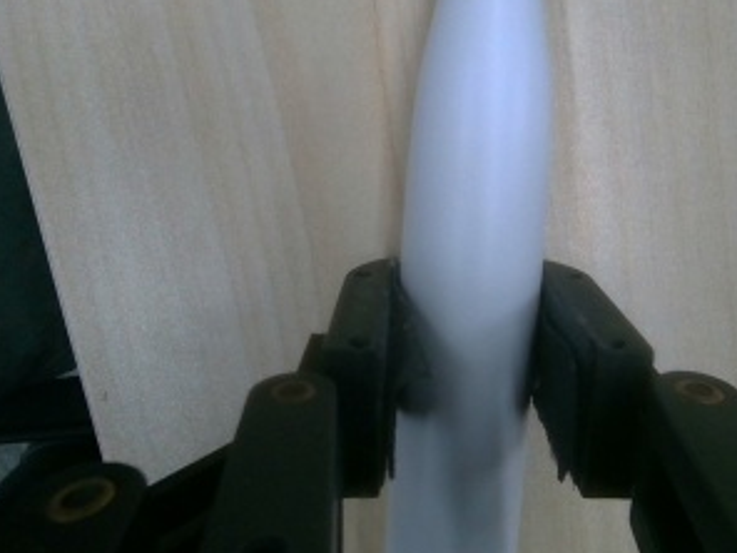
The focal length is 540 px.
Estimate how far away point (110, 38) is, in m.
0.119
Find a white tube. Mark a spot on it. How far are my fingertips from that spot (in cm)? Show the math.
Where the fingertips would meet: at (455, 298), depth ≈ 11.2 cm
White tube: at (476, 178), depth ≈ 8.4 cm
Ahead = object depth − fingertip depth = 8.4 − 11.2 = -2.8 cm
Right of the fingertips ≈ 0.1 cm
Down from the fingertips ≈ -2.0 cm
Total distance = √(ahead² + right² + down²) = √((-2.8)² + 0.1² + (-2.0)²) = 3.4 cm
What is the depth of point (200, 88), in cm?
12.1
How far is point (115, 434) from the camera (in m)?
0.138
